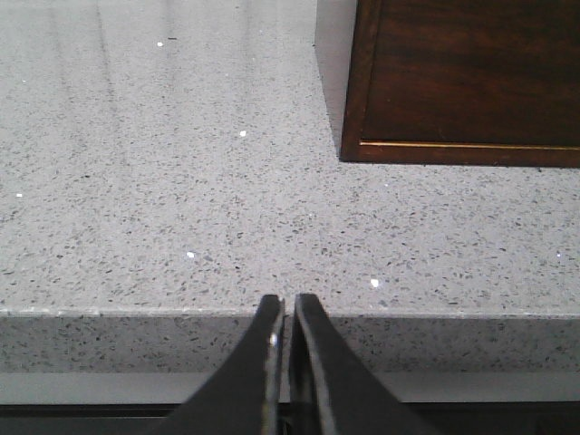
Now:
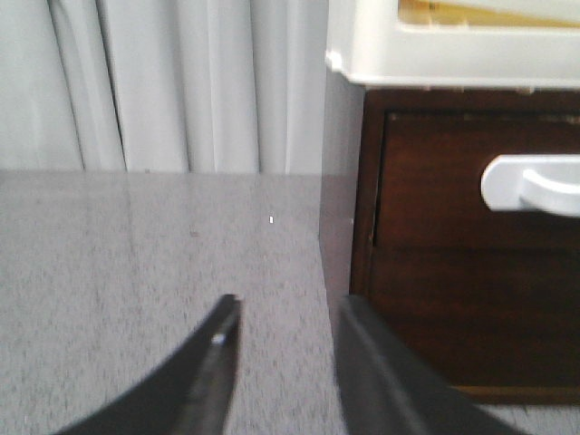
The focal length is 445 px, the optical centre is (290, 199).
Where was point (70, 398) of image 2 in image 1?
[32, 151]
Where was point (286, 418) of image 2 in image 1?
[278, 170]
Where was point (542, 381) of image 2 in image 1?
[563, 136]
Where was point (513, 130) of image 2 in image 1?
out of view
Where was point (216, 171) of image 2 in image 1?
out of view
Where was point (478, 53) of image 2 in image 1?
out of view
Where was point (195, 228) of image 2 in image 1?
[174, 35]
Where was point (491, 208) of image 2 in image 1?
out of view
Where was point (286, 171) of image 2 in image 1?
out of view
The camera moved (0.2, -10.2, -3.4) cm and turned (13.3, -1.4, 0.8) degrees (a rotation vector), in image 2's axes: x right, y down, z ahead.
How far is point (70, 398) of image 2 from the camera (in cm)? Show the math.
In image 1: (32, 151)
Lens distortion: small
Without the rotation = (32, 151) rotated by (-13.3, 1.4, -0.8) degrees = (46, 258)
Parallax in y = 258 − 398 = -140 px
Pixels from centre = 258 − 199 = 59 px
Depth = (focal length × move down − pixels from centre × move ahead) ÷ parallax = (445 × (-10.2) − 59 × (-3.4)) ÷ (-140) = (-4539 − (-200.6)) ÷ (-140) = -4338.4 ÷ (-140) = 31.0 cm
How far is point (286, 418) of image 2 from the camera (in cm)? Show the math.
In image 1: (278, 170)
Lens distortion: small
Without the rotation = (278, 170) rotated by (-13.3, 1.4, -0.8) degrees = (289, 274)
Parallax in y = 274 − 418 = -144 px
Pixels from centre = 274 − 199 = 75 px
Depth = (focal length × move down − pixels from centre × move ahead) ÷ parallax = (445 × (-10.2) − 75 × (-3.4)) ÷ (-144) = (-4539 − (-255)) ÷ (-144) = -4284 ÷ (-144) = 29.8 cm
